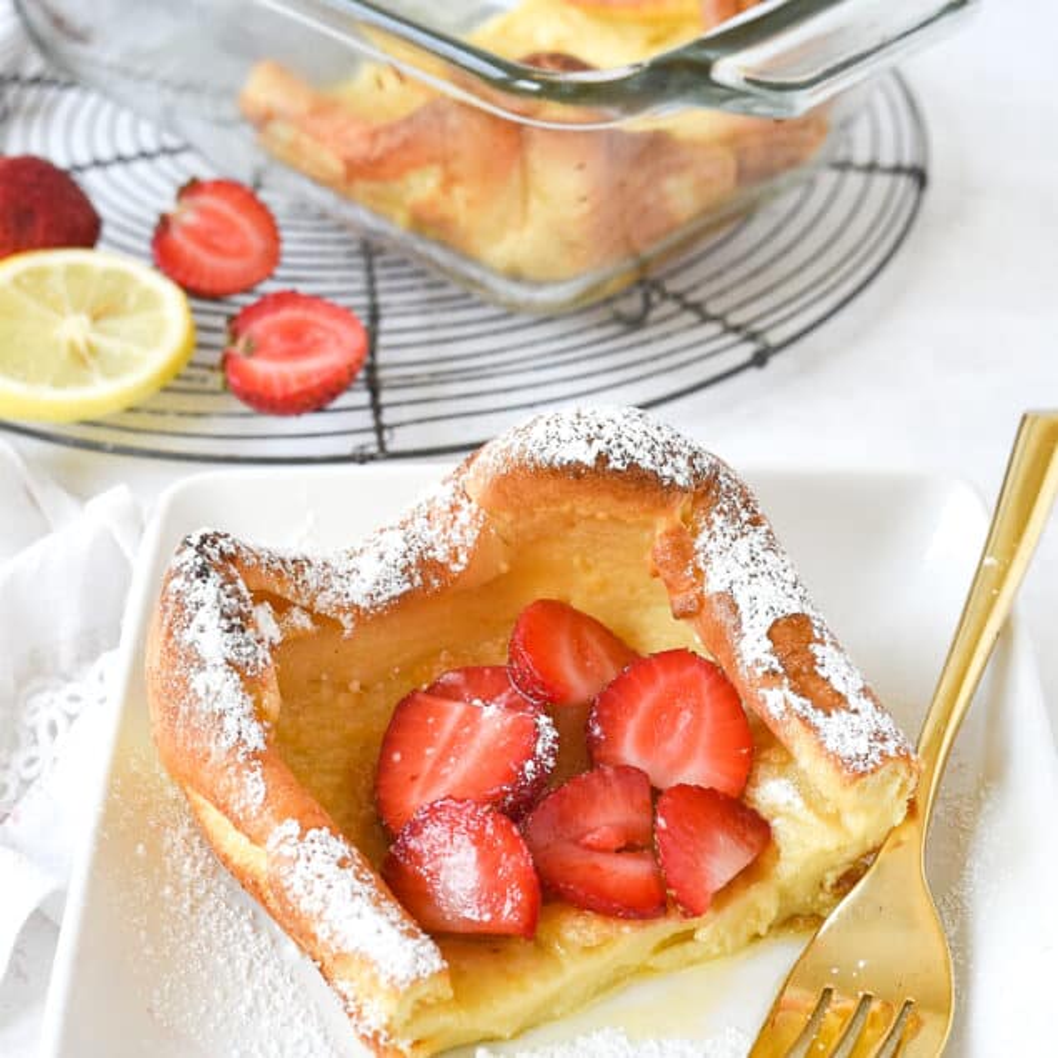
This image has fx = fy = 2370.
**For this image, determine the depth of the sliced strawberry located at [460, 757].**
400 mm

